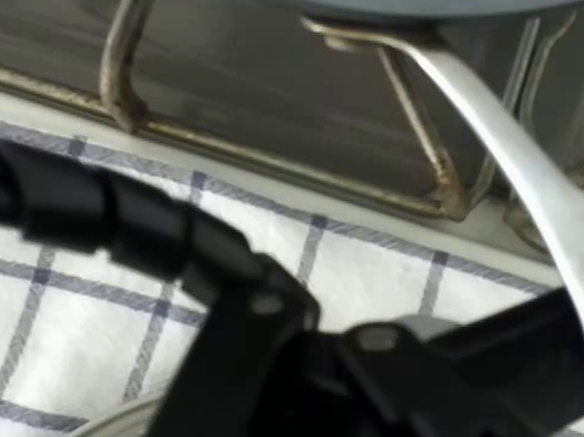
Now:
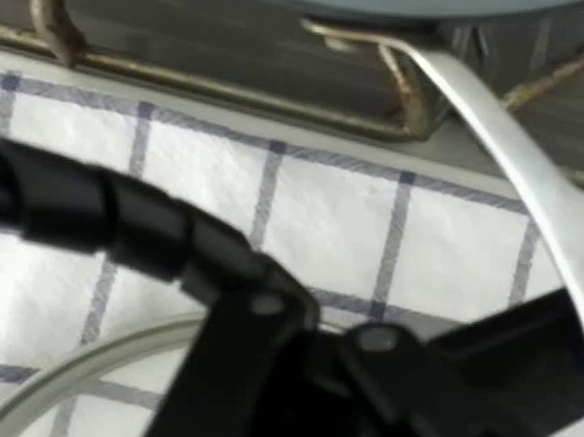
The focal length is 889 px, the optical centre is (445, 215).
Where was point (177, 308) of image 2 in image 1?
hidden
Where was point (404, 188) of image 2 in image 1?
[436, 268]
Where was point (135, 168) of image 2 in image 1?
hidden
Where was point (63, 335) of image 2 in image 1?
[109, 390]
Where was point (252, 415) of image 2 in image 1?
on the gripper
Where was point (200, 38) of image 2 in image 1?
[254, 109]
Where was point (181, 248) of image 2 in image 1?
on the gripper
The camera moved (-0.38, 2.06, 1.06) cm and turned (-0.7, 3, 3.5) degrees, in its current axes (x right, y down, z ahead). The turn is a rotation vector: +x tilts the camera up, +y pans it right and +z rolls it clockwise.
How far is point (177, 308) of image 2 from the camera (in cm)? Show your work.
In image 1: hidden, so can't triangulate
Estimated depth ≈ 24.5 cm
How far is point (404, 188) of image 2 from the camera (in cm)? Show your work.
In image 1: (436, 268)
Lens distortion: small
Without the rotation = (436, 268) rotated by (0.7, -3, -3.5) degrees = (392, 259)
Shift in y = 259 - 188 = 71 px
Pixels from centre = 259 - 215 = 44 px
Depth = (focal length × move down - pixels from centre × move ahead) / shift = (889 × 2.06 - 44 × 1.06) / 71 = (1831.34 - 46.64) / 71 = 1784.7 / 71 = 25.1 cm
